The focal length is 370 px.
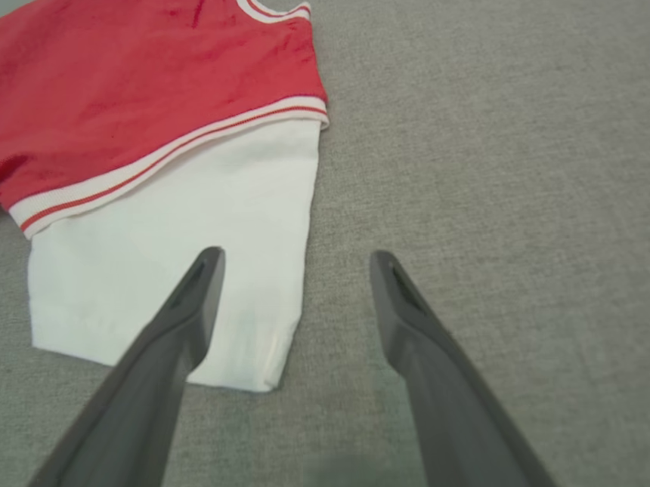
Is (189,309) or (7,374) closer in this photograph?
(189,309)

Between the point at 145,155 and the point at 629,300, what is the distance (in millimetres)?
203

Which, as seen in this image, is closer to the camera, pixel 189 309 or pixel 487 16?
pixel 189 309

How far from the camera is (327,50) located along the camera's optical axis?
0.211 metres

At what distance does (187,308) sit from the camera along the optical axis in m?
0.082

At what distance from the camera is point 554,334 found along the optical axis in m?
0.123

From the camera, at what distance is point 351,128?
176 mm

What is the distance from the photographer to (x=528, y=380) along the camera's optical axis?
0.386 feet

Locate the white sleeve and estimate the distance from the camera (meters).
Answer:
[174, 220], 0.157 meters

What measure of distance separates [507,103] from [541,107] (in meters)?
0.014

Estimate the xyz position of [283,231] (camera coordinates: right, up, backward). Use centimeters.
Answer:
(-1.7, 0.5, -14.8)

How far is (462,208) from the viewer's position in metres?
0.148

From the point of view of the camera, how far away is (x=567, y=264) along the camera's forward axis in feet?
0.435

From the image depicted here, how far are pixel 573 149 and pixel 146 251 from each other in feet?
0.596

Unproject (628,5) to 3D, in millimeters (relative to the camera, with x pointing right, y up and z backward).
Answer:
(165, 130, -201)

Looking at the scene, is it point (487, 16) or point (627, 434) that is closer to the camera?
point (627, 434)

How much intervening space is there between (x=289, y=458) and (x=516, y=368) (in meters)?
0.077

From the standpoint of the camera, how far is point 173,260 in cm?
14.7
